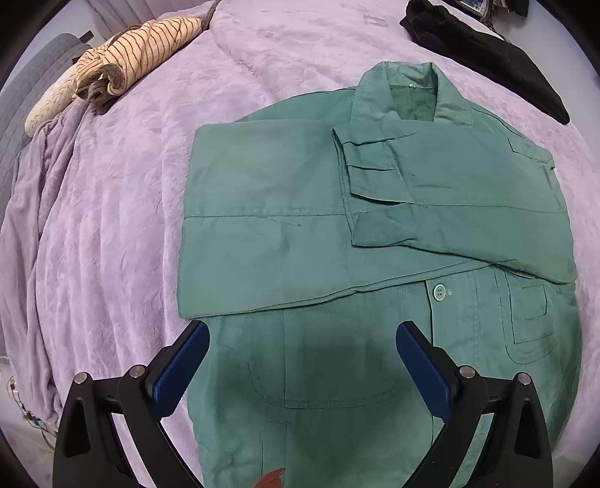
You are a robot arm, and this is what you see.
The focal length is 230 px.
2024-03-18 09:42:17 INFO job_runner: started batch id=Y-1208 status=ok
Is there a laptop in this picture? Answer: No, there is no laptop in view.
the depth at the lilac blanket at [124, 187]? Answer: 10.2 in
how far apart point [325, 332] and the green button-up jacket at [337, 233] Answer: 3.3 in
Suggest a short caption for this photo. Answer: Gripper above a partly folded green jacket
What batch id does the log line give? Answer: The batch id is Y-1208.
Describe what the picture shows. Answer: A two-jawed gripper with blue pads reaches over a partly folded green jacket on a pale purple blanket, with a striped bundle and a black item of fabric near the far edges.
